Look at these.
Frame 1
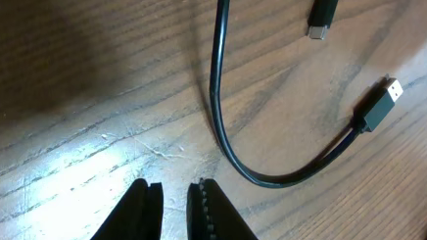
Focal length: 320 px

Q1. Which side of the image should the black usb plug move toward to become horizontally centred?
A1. left

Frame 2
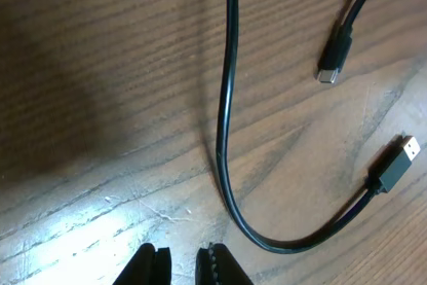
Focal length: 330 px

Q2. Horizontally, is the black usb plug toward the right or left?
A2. right

